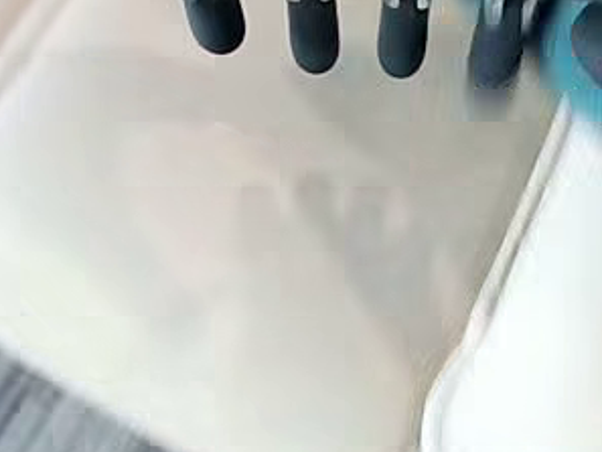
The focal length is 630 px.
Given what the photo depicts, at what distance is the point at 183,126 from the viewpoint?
28.0 centimetres

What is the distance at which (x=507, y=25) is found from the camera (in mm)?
201

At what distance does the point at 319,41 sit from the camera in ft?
0.620

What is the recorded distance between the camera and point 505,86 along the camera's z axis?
240 mm

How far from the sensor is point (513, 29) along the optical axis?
206 mm

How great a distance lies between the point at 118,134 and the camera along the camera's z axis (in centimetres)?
27.8

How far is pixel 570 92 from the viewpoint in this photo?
0.230 metres

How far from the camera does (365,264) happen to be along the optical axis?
281 millimetres

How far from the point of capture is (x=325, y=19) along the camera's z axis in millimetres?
182
